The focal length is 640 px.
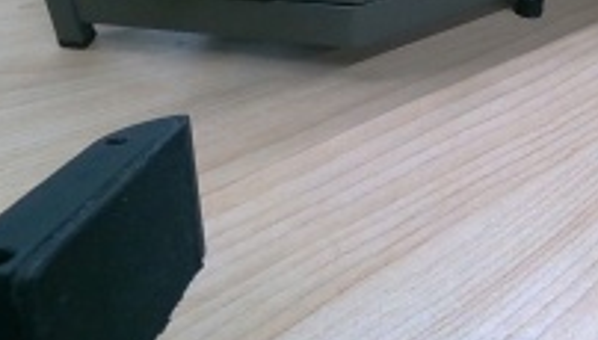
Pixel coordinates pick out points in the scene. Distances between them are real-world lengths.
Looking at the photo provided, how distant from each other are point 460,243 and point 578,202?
0.057 metres

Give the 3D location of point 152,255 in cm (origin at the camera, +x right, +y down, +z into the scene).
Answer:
(-1.8, 1.1, 9.1)

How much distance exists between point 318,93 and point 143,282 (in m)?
0.235

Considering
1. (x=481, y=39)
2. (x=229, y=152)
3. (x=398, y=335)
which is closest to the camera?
(x=398, y=335)

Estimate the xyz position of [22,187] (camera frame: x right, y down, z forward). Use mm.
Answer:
(-106, 6, 277)

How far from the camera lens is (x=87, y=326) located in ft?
0.251

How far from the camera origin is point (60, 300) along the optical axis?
7.1 cm

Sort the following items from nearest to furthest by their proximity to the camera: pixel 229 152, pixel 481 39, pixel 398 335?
pixel 398 335 < pixel 229 152 < pixel 481 39

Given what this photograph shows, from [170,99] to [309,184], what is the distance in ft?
0.297

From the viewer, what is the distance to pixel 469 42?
349 millimetres

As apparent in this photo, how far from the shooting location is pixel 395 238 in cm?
24.4

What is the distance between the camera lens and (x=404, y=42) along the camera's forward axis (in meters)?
0.351

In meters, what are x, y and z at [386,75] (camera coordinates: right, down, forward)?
(0.045, -0.049, 0.326)

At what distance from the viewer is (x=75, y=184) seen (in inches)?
3.22

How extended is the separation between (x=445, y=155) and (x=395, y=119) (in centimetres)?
3.3

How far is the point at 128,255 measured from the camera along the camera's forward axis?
84mm

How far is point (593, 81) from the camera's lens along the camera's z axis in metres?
0.317

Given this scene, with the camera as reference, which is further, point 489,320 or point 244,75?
point 244,75

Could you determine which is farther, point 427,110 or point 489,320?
point 427,110

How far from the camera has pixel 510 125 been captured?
0.291 m

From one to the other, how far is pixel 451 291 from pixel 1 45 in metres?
0.268

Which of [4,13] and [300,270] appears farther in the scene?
[4,13]
